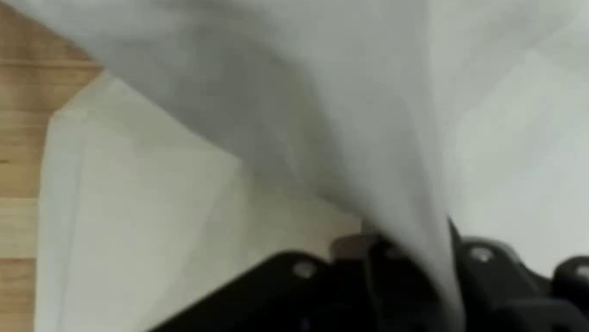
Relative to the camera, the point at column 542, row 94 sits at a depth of 8.4 inches.
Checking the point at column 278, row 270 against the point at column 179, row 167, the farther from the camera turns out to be the point at column 179, row 167.
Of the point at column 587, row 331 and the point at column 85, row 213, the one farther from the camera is the point at column 85, row 213.
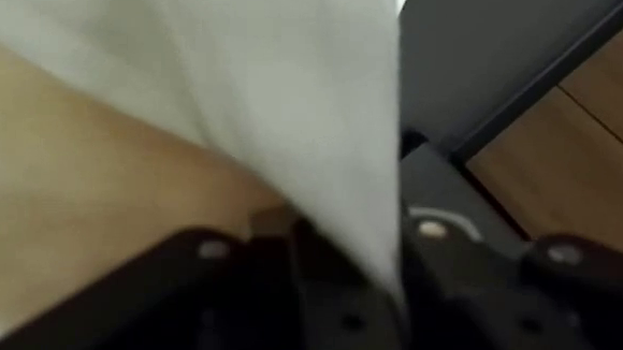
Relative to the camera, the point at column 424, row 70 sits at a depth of 78.1 inches.
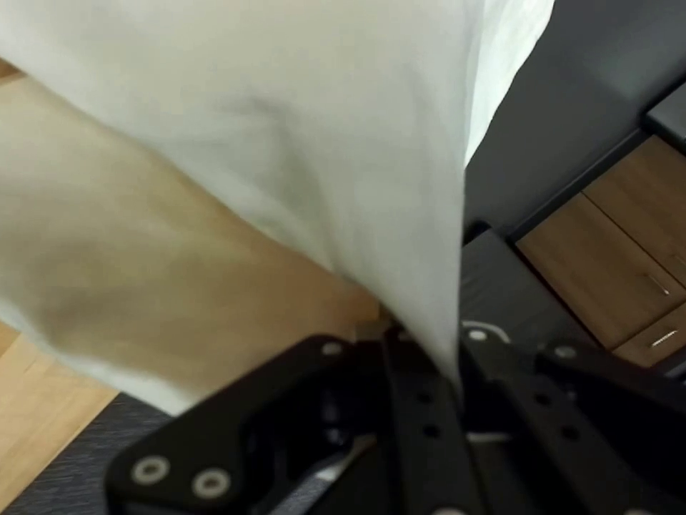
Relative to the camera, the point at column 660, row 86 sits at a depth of 77.3 inches.
